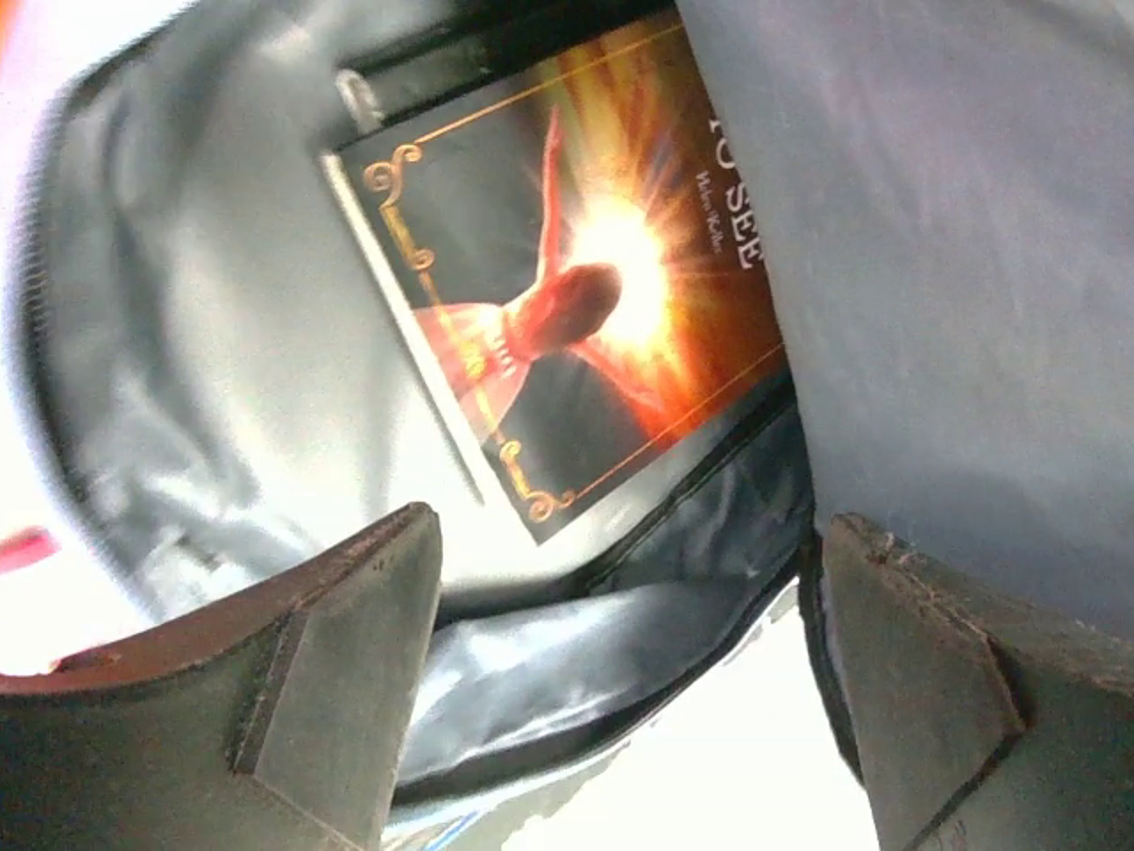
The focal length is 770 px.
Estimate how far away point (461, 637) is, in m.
0.277
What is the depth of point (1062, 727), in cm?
6.5
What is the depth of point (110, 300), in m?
0.190
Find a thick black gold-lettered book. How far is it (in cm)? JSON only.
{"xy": [551, 211], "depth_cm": 24.7}
